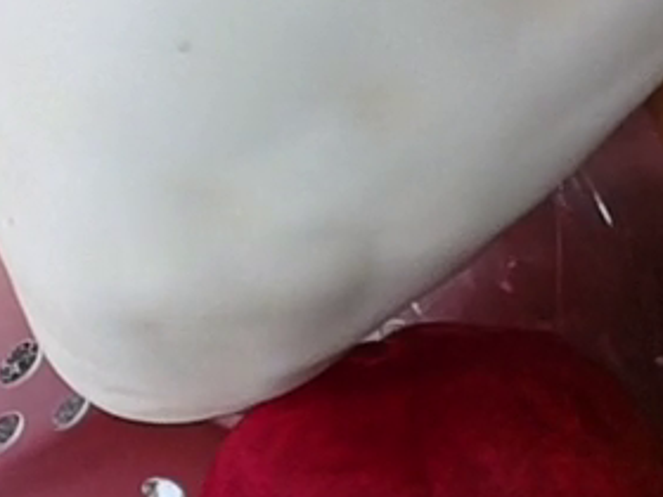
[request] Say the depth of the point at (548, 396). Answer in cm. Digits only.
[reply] 9.1
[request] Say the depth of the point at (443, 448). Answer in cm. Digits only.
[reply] 8.5
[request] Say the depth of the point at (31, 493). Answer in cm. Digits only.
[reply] 13.1
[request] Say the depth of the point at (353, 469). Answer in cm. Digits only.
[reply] 8.5
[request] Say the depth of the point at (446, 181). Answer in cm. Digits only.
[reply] 5.4
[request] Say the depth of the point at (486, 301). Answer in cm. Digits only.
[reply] 13.3
